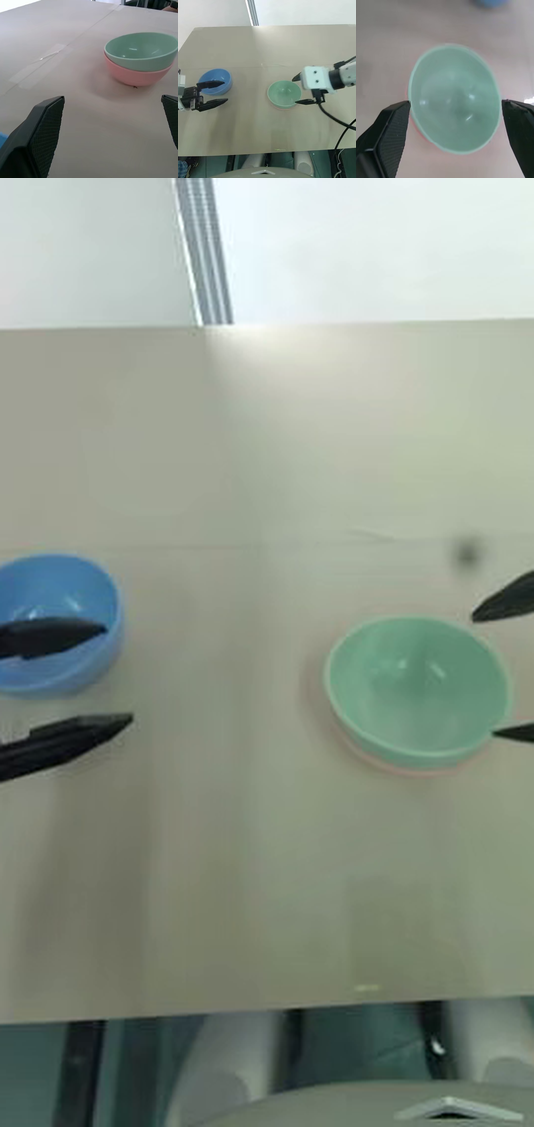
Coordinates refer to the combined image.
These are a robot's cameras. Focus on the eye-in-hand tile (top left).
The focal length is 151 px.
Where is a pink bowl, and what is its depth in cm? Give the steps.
Pixel: (137, 76)
Edges: (107, 66), (164, 75)
Span in the image = sqrt((164 - 107)^2 + (75 - 66)^2) = 58 px
Physical span: about 10.0 cm
Depth = focal length * physical span / span in the image = 151 * 10.0 / 58 = 26.0 cm
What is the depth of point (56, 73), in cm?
32.8
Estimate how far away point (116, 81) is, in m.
0.304
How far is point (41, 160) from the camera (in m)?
0.065
